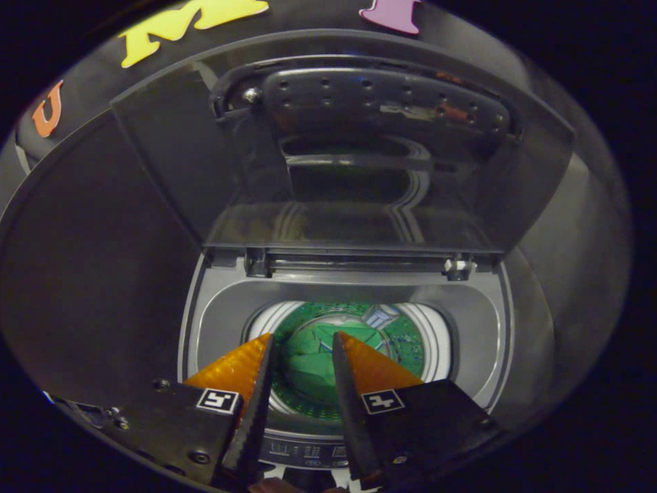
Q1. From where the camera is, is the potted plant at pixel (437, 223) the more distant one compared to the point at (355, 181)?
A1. This image doesn't seem to have a potted plant in it.

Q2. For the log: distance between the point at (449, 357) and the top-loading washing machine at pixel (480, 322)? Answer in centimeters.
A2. Just about 6.6 cm.

